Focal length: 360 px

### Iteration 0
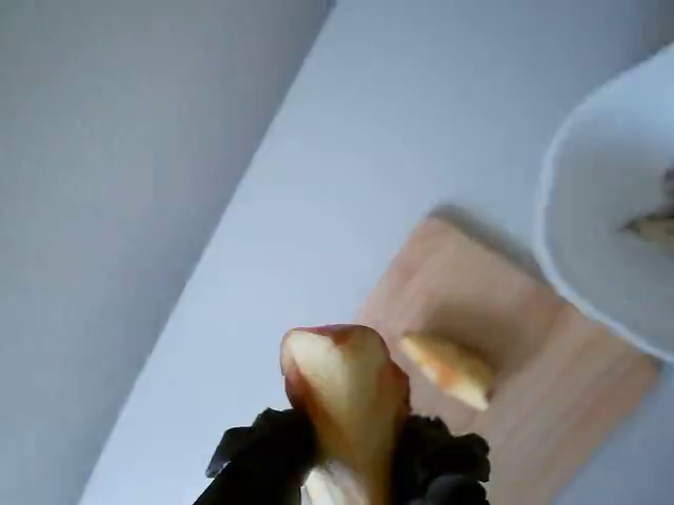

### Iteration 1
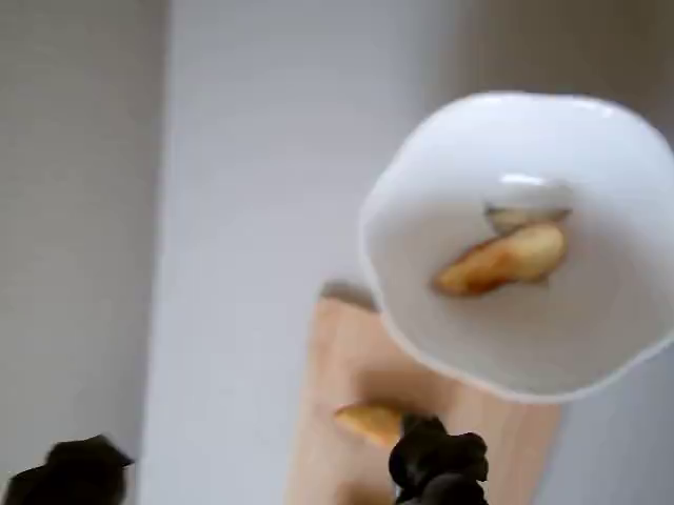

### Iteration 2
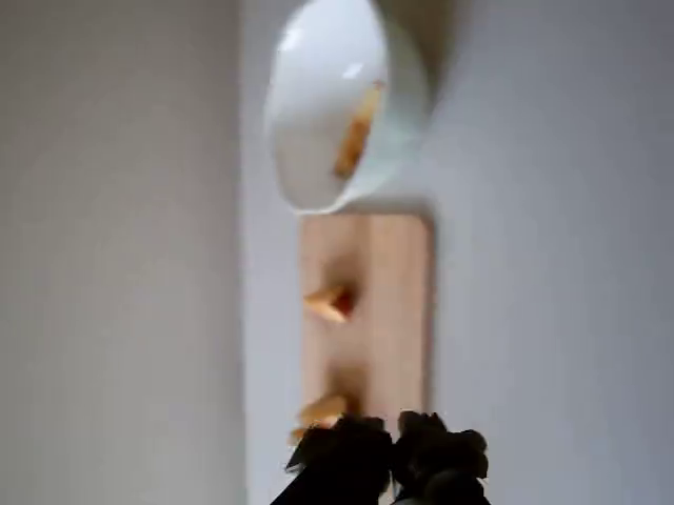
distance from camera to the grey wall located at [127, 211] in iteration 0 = 33 cm
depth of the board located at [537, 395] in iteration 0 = 21 cm
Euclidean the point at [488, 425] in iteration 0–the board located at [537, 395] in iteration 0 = 3 cm
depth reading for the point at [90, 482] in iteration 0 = 51 cm
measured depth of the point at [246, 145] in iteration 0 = 36 cm
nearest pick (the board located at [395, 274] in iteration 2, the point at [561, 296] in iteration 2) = the point at [561, 296] in iteration 2
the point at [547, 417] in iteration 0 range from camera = 20 cm
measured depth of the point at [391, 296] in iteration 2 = 22 cm
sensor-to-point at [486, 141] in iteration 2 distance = 17 cm
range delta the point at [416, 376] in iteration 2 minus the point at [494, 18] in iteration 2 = 6 cm
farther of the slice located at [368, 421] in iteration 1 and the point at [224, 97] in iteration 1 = the point at [224, 97] in iteration 1
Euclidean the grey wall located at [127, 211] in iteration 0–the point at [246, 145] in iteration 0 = 13 cm
